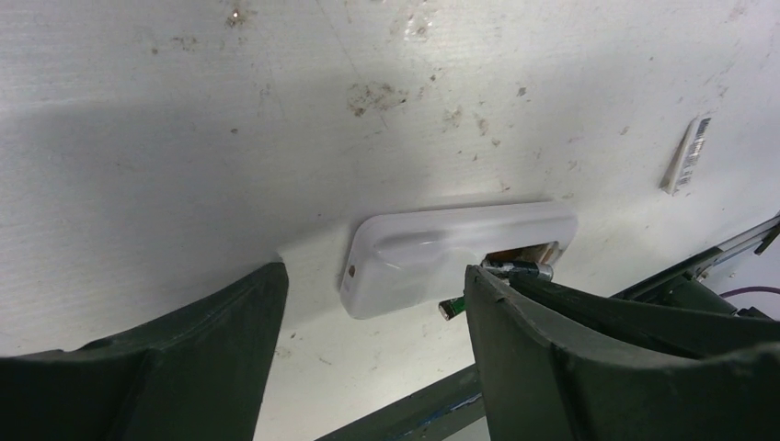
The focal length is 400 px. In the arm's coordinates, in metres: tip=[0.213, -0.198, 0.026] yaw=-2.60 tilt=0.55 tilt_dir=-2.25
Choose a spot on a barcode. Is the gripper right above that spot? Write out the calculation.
Barcode: pixel (685, 155)
Going straight down, the gripper lands at: (371, 266)
Gap right in the image ≈ 0.239 m
Gap up in the image ≈ -0.026 m (measured in the arm's xy plane; from this camera angle, the point appears above the landing spot)
Image right, in the arm's axes = (cos(yaw), sin(yaw)) = (cos(-2.60), sin(-2.60)) = (-0.857, -0.516)
Image up, in the arm's axes = (-sin(yaw), cos(yaw)) = (0.516, -0.857)
Move = gap right * image right + gap up * image up = 0.239 * (-0.857, -0.516) + (-0.026) * (0.516, -0.857) = (-0.218, -0.101) m
Target = tip + move = (0.213, -0.198) + (-0.218, -0.101) = (-0.005, -0.299) m
Length of the move = sqrt((-0.218)^2 + (-0.101)^2) = 0.240 m
Lined up (within 0.02 m)? 0.240 >= 0.02, so no
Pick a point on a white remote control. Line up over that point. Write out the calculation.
White remote control: pixel (431, 262)
Going straight down, the gripper lands at: (371, 266)
Gap right in the image ≈ 0.026 m
Gap up in the image ≈ -0.007 m
Image right, in the arm's axes = (cos(yaw), sin(yaw)) = (cos(-2.60), sin(-2.60)) = (-0.857, -0.516)
Image up, in the arm's axes = (-sin(yaw), cos(yaw)) = (0.516, -0.857)
Move = gap right * image right + gap up * image up = 0.026 * (-0.857, -0.516) + (-0.007) * (0.516, -0.857) = (-0.026, -0.007) m
Target = tip + move = (0.213, -0.198) + (-0.026, -0.007) = (0.187, -0.205) m
Length of the move = sqrt((-0.026)^2 + (-0.007)^2) = 0.027 m
Lined up before the move (within 0.02 m)? 0.027 >= 0.02, so no
